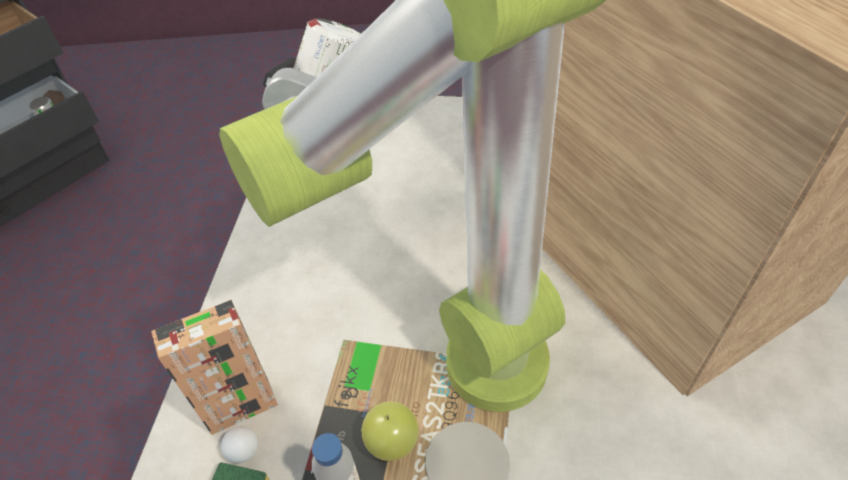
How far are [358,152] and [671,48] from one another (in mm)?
305

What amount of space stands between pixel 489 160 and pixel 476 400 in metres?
0.372

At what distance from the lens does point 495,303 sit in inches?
27.20

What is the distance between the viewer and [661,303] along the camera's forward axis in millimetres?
782

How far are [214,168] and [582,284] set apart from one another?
1889 millimetres

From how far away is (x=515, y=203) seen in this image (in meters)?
0.580

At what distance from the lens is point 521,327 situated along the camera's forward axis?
724 millimetres

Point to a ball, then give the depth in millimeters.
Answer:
[239, 444], 763 millimeters

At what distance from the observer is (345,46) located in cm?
85.2

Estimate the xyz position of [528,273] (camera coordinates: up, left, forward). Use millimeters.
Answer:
(-34, -107, 663)

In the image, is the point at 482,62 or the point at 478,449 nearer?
the point at 482,62

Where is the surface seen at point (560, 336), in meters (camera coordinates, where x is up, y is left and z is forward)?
(-0.132, -0.187, 0.889)

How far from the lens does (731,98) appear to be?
56.5 centimetres

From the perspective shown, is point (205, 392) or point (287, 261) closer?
point (205, 392)

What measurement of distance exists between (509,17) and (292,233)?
0.680m

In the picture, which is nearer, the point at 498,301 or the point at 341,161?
the point at 341,161

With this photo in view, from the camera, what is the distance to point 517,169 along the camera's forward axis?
0.550 m

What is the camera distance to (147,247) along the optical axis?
2.231 meters
